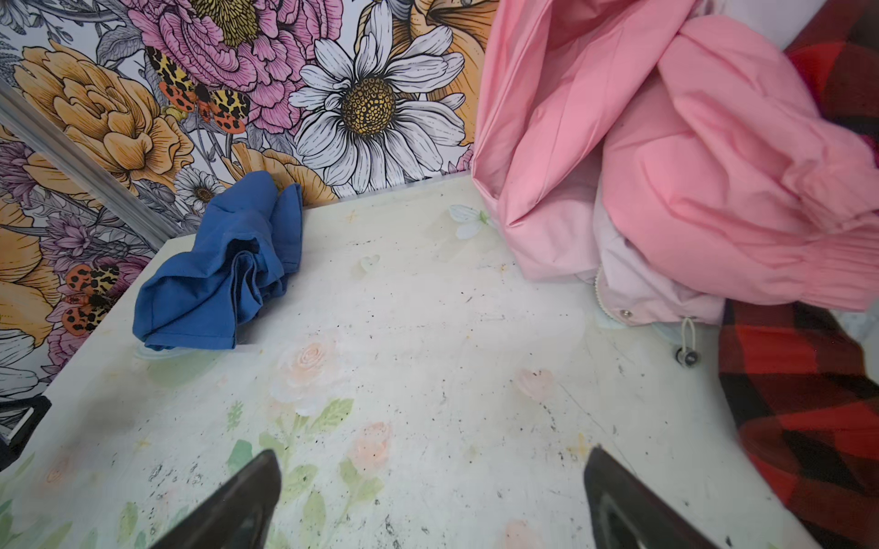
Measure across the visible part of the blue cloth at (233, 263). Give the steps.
True span ≈ 34.2 cm
Edges: (167, 348), (296, 185)
Span in the image = √((296 − 167)² + (348 − 185)²) = 208 px
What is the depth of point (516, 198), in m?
0.305
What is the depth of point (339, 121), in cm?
54.4
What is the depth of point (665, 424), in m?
0.258
